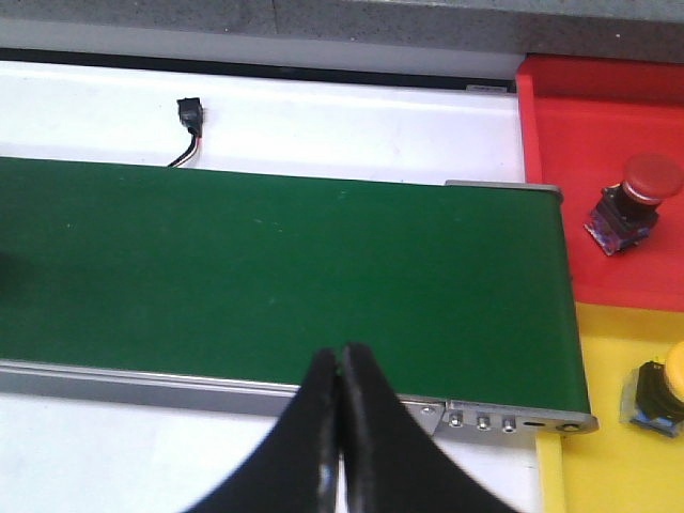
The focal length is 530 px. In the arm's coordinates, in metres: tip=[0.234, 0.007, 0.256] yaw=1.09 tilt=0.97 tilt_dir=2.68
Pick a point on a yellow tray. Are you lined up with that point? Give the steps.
Yellow tray: pixel (623, 467)
Where the gripper would land if it went straight down: below the picture
Offset right in the picture ≈ 0.157 m
Offset up in the picture ≈ 0.031 m
Picture right, in the arm's axes = (cos(yaw), sin(yaw)) = (cos(1.09), sin(1.09)) = (0.462, 0.887)
Picture up, in the arm's axes = (-sin(yaw), cos(yaw)) = (-0.887, 0.462)
Move = offset right × picture right + offset up × picture up = 0.157 × (0.462, 0.887) + 0.031 × (-0.887, 0.462) = (0.045, 0.154) m
New position = tip + move = (0.234, 0.007) + (0.045, 0.154) = (0.279, 0.161) m
Length of the move = √(0.045² + 0.154²) = 0.160 m
Lined up (within 0.02 m)? 0.160 ≥ 0.02, so no
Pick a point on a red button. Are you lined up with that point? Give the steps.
Red button: pixel (654, 175)
Where the gripper would land if it went straight down: below the picture
Offset right in the picture ≈ 0.198 m
Offset up in the picture ≈ 0.195 m
Picture right, in the arm's axes = (cos(yaw), sin(yaw)) = (cos(1.09), sin(1.09)) = (0.462, 0.887)
Picture up, in the arm's axes = (-sin(yaw), cos(yaw)) = (-0.887, 0.462)
Move = offset right × picture right + offset up × picture up = 0.198 × (0.462, 0.887) + 0.195 × (-0.887, 0.462) = (-0.081, 0.266) m
New position = tip + move = (0.234, 0.007) + (-0.081, 0.266) = (0.153, 0.273) m
Length of the move = √((-0.081)² + 0.266²) = 0.278 m
Lined up (within 0.02 m)? 0.278 ≥ 0.02, so no
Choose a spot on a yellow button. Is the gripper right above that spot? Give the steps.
Yellow button: pixel (675, 355)
Where the gripper would land if it went straight down: below the picture
Offset right in the picture ≈ 0.171 m
Offset up in the picture ≈ 0.074 m
Picture right, in the arm's axes = (cos(yaw), sin(yaw)) = (cos(1.09), sin(1.09)) = (0.462, 0.887)
Picture up, in the arm's axes = (-sin(yaw), cos(yaw)) = (-0.887, 0.462)
Move = offset right × picture right + offset up × picture up = 0.171 × (0.462, 0.887) + 0.074 × (-0.887, 0.462) = (0.013, 0.186) m
New position = tip + move = (0.234, 0.007) + (0.013, 0.186) = (0.247, 0.193) m
Length of the move = √(0.013² + 0.186²) = 0.186 m
Lined up (within 0.02 m)? 0.186 ≥ 0.02, so no
